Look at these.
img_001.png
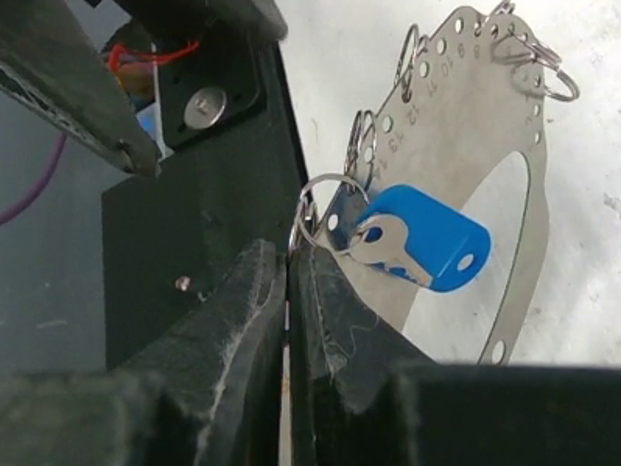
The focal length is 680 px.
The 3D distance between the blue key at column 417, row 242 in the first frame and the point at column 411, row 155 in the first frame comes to 23 mm.
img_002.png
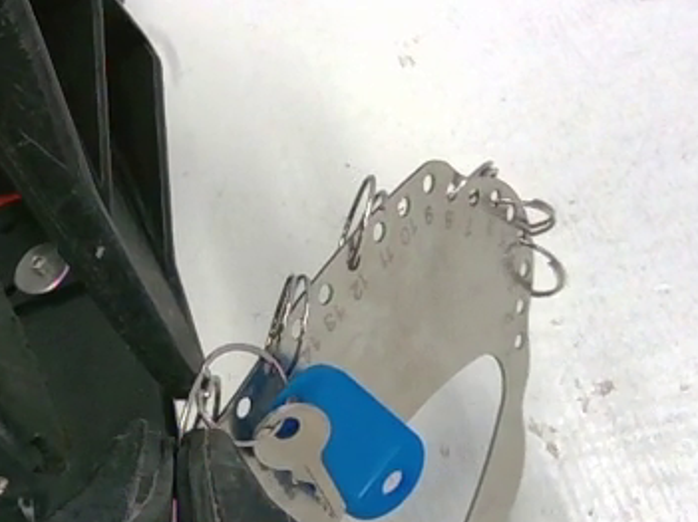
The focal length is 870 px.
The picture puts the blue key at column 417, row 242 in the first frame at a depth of 164 mm.
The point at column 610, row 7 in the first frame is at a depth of 303 mm.
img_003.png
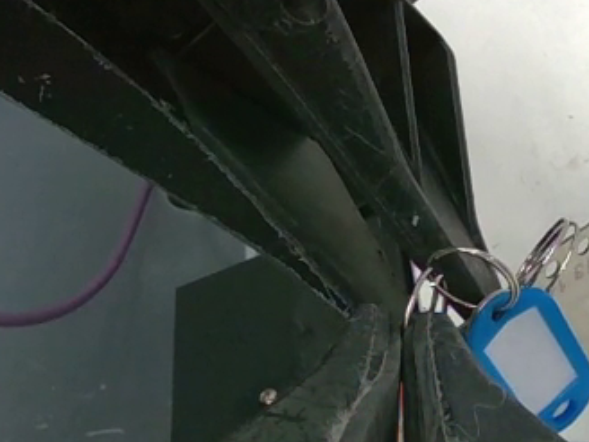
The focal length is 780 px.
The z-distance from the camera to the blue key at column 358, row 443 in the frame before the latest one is 166 mm.
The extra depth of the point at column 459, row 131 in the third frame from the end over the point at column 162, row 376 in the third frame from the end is 107 mm.
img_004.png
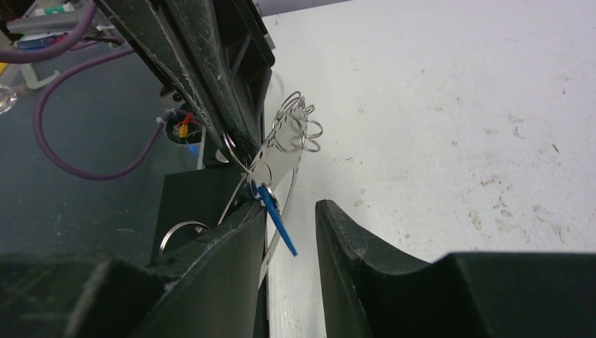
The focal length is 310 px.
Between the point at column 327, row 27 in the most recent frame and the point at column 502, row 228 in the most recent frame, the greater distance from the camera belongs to the point at column 327, row 27 in the most recent frame.
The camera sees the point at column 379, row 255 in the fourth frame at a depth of 80 mm.
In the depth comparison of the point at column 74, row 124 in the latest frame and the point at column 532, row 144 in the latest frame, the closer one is the point at column 532, row 144 in the latest frame.
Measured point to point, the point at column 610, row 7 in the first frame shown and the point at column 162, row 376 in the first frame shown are 299 mm apart.
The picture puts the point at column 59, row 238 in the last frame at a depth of 385 mm.
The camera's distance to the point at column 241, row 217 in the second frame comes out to 390 mm.
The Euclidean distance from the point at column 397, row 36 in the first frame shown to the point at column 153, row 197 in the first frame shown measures 168 mm.
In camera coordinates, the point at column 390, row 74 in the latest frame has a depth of 460 mm.
